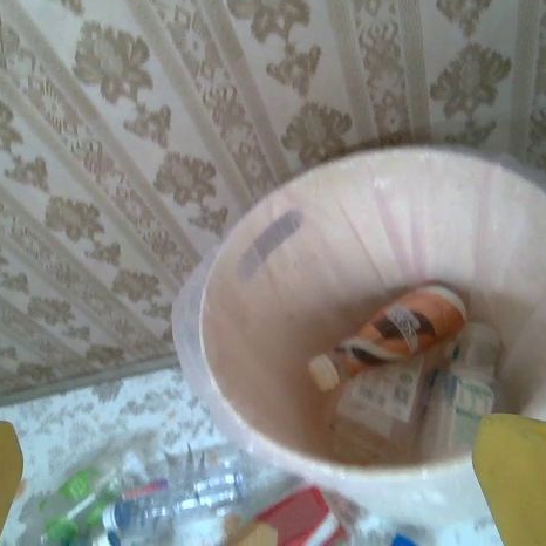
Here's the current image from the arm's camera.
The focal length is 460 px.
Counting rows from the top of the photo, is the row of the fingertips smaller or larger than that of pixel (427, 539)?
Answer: The row number is smaller for the fingertips.
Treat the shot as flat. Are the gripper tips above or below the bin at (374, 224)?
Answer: In the shot, the gripper tips are below the bin at (374, 224).
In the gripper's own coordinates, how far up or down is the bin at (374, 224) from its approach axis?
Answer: Move the gripper 8.0 centimetres down.
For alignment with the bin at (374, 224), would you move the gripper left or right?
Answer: It's right for the bin at (374, 224).
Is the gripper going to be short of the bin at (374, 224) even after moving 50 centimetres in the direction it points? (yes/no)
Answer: no
